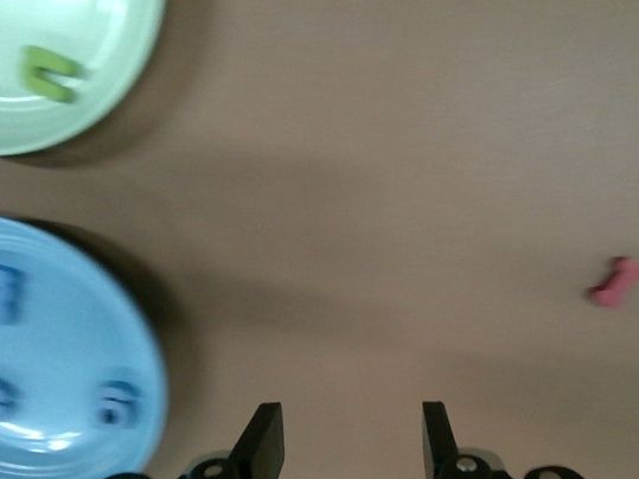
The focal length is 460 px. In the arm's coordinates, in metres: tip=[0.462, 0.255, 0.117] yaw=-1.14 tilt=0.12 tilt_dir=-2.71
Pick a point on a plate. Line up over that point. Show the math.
Plate: at (96, 17)
Spot straight below the gripper: (362, 305)
Gap right in the picture ≈ -0.134 m
Gap up in the picture ≈ 0.163 m
Picture right, in the arm's axes = (cos(yaw), sin(yaw)) = (cos(-1.14), sin(-1.14)) = (0.418, -0.909)
Picture up, in the arm's axes = (-sin(yaw), cos(yaw)) = (0.909, 0.418)
Move = gap right × picture right + gap up × picture up = -0.134 × (0.418, -0.909) + 0.163 × (0.909, 0.418) = (0.092, 0.190) m
Target = tip + move = (0.462, 0.255) + (0.092, 0.190) = (0.554, 0.445) m
Length of the move = √(0.092² + 0.190²) = 0.211 m
Lined up before moving (within 0.02 m)? 0.211 ≥ 0.02, so no
